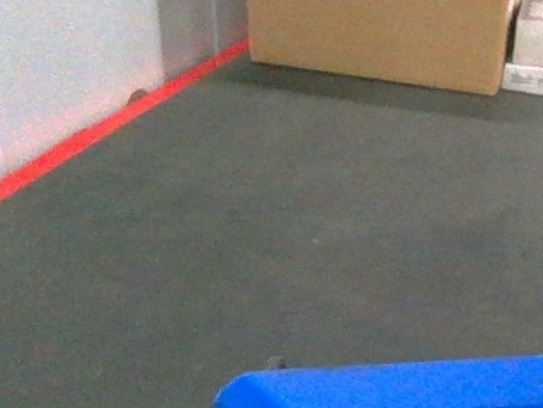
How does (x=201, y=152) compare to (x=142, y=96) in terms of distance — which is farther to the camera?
(x=142, y=96)

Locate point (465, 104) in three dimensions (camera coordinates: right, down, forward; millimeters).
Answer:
(326, -169, 1140)

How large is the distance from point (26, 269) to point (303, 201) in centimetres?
31.0

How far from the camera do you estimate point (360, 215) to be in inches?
31.70

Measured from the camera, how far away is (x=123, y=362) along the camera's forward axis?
1.947ft

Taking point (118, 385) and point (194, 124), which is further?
point (194, 124)

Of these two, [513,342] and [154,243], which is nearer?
[513,342]

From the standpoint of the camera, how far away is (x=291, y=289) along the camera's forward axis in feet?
2.214

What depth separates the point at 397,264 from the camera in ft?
2.323

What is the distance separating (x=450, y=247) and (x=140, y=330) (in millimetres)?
332

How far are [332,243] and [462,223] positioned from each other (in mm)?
158

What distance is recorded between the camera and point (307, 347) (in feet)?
1.950

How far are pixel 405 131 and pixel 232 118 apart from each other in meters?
0.268

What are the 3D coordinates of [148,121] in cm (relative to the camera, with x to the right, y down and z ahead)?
(-17.9, -12.2, 108.4)

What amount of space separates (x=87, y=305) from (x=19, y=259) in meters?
0.121

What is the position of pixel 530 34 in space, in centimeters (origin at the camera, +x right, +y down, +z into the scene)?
(44.3, -29.4, 115.0)

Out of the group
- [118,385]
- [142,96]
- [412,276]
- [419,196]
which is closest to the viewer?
[118,385]

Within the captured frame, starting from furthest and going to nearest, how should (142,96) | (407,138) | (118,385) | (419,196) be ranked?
(142,96) > (407,138) > (419,196) > (118,385)

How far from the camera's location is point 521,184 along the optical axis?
0.869m

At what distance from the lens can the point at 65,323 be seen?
2.117ft

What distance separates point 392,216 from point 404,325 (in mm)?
213

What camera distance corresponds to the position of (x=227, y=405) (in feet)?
0.233

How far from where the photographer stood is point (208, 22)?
1.369 m
